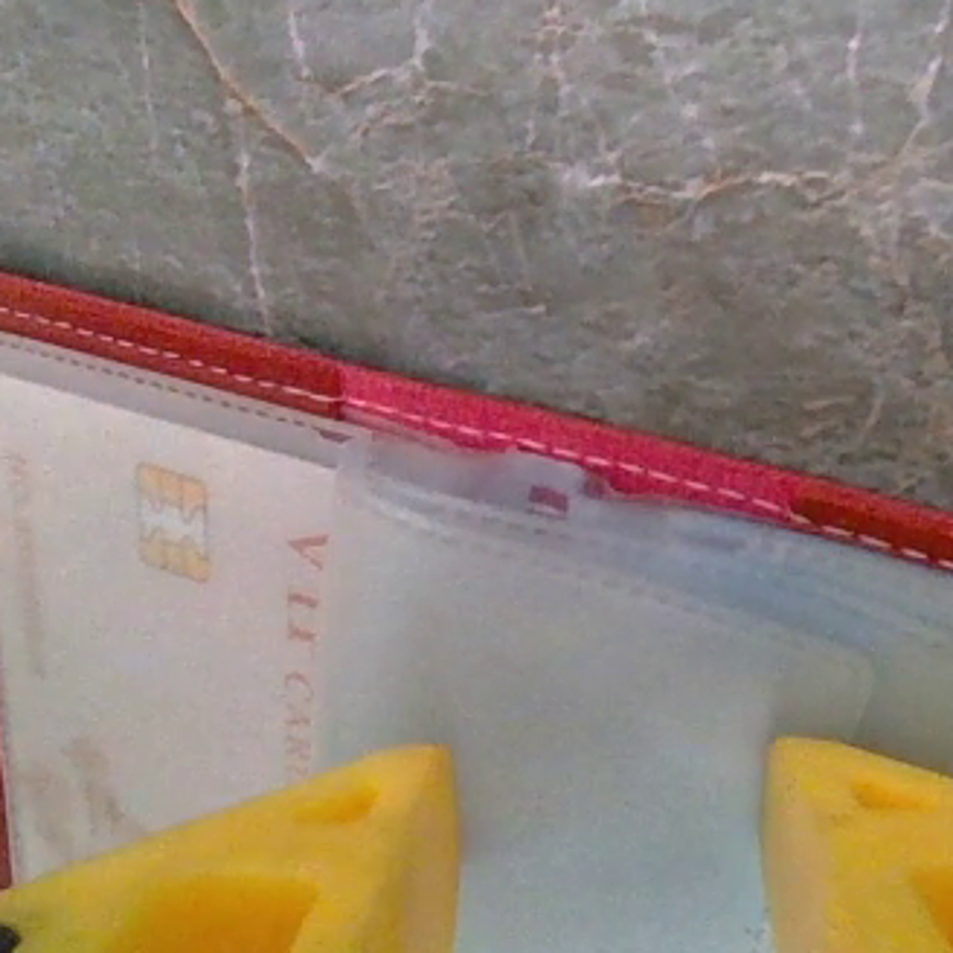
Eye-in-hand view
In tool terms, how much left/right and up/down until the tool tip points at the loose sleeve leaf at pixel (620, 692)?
right: 1 mm, then up: 7 mm
